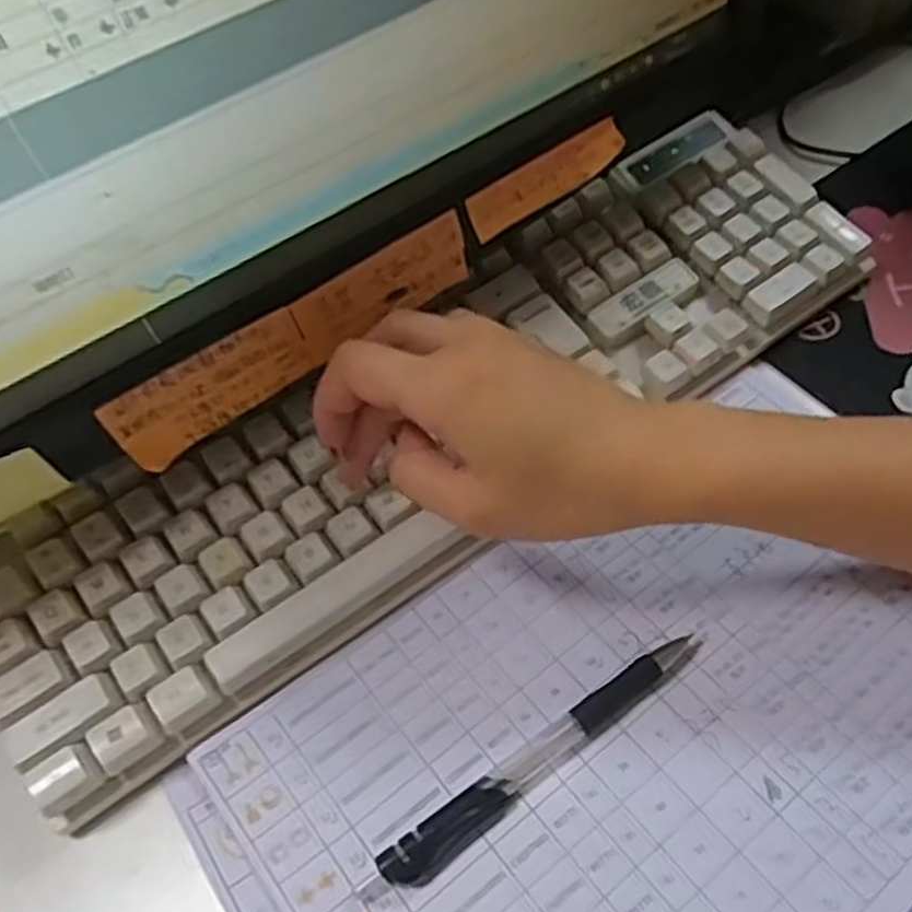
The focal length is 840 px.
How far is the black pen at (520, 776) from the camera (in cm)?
30.7
